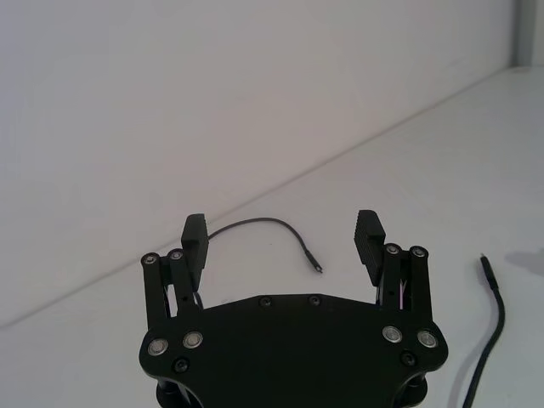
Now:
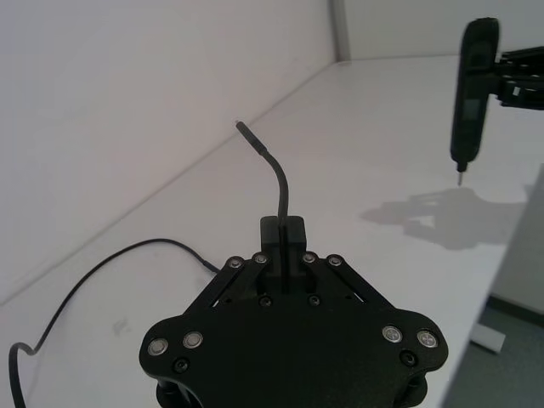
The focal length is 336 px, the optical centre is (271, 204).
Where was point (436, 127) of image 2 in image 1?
out of view
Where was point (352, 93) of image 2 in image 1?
[522, 106]
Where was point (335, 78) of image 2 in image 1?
[504, 86]
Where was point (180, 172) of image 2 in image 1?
[306, 162]
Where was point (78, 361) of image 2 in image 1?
hidden
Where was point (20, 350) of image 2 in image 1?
hidden
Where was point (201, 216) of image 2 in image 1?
[316, 208]
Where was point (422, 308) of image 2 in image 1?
out of view
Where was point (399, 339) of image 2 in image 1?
on the gripper
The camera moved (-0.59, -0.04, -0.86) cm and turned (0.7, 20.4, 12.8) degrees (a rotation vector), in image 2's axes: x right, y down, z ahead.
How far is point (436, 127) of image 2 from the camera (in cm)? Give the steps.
In image 1: out of view, so can't triangulate
Depth ≈ 51.5 cm
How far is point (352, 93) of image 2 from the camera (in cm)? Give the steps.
In image 1: (522, 106)
Lens distortion: small
With the camera's turn undone = (522, 106) rotated by (-0.7, -20.4, -12.8) degrees = (348, 93)
Shift in x = 348 - 352 = -4 px, too small to triangulate
Depth ≈ 71.0 cm
